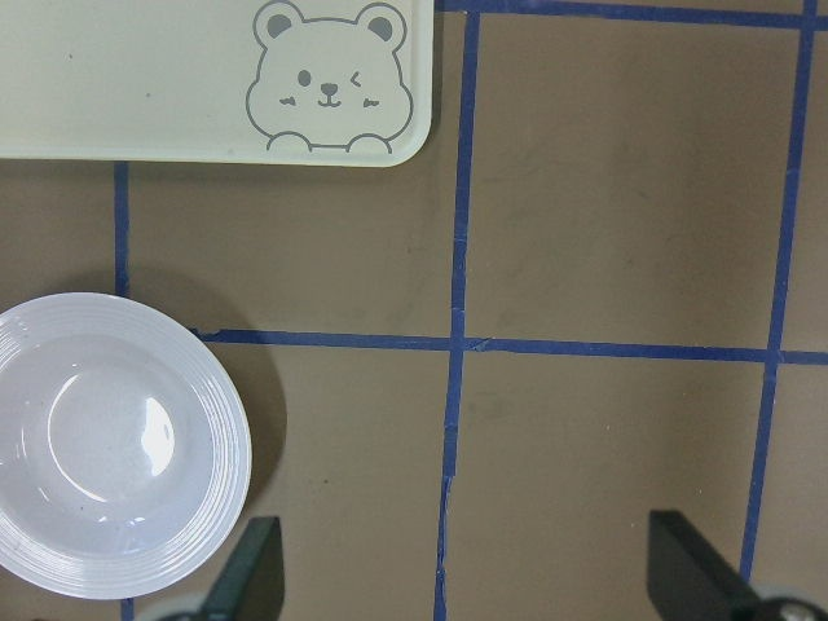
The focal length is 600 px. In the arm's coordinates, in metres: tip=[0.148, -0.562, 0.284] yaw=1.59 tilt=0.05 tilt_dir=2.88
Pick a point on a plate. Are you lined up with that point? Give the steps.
Plate: at (124, 434)
Where the gripper would land: (428, 364)
Offset right in the image: about -0.226 m
Offset up in the image: about -0.045 m
Image right, in the arm's axes = (cos(yaw), sin(yaw)) = (cos(1.59), sin(1.59)) = (-0.019, 1.000)
Image up, in the arm's axes = (-sin(yaw), cos(yaw)) = (-1.000, -0.019)
Move = offset right * image right + offset up * image up = -0.226 * (-0.019, 1.000) + (-0.045) * (-1.000, -0.019) = (0.049, -0.225) m
New position = tip + move = (0.148, -0.562) + (0.049, -0.225) = (0.197, -0.787) m
Length of the move = sqrt(0.049^2 + (-0.225)^2) = 0.230 m
Lined up (within 0.02 m)? 0.230 >= 0.02, so no
